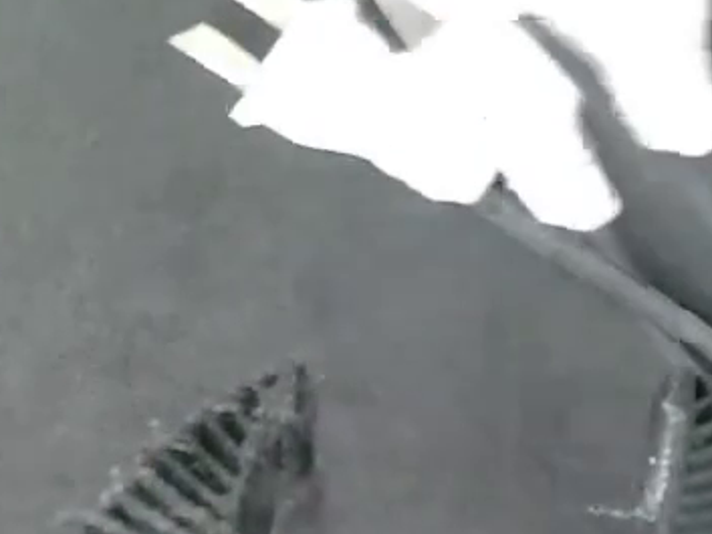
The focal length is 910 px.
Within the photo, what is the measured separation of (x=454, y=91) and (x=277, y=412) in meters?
0.068

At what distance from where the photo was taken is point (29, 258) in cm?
18.2

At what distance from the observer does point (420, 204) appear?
0.168 m

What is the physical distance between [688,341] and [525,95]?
0.056 metres

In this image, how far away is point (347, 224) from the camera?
171 millimetres

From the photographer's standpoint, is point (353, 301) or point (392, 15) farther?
point (353, 301)

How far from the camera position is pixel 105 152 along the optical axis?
17.3 centimetres

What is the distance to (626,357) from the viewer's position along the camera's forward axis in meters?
0.172

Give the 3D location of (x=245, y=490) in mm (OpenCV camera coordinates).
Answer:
(-12, 25, 102)

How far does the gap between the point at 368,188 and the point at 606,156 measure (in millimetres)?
43

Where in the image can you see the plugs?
(440,19)

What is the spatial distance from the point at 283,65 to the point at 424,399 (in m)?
0.070

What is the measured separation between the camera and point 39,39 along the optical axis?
6.58 inches

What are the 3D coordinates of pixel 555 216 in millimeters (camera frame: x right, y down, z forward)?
(36, -9, 164)

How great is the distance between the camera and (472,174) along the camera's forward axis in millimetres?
162

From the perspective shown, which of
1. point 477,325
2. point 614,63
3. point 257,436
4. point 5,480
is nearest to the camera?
point 257,436

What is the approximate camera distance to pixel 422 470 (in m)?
0.186

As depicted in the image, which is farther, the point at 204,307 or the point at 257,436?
the point at 204,307
